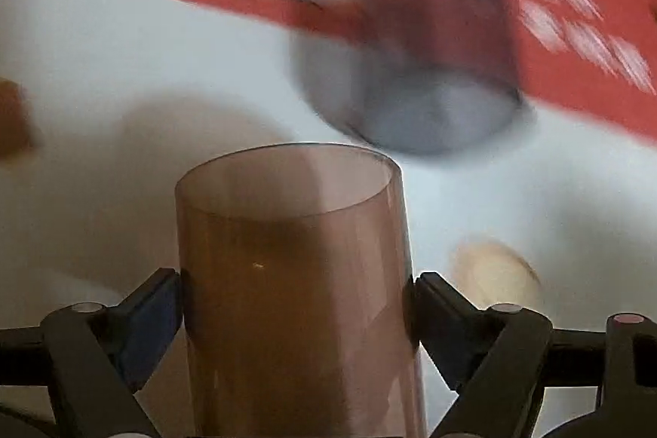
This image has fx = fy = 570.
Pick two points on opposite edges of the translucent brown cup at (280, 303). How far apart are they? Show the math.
Actual size ~ 5.3 cm
Edge pixels: (185, 311), (409, 293)
Size in pixels = sqrt((409 - 185)**2 + (311 - 293)**2) = 225 px
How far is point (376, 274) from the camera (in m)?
0.123
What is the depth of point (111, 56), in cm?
21.6
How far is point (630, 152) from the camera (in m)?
0.268
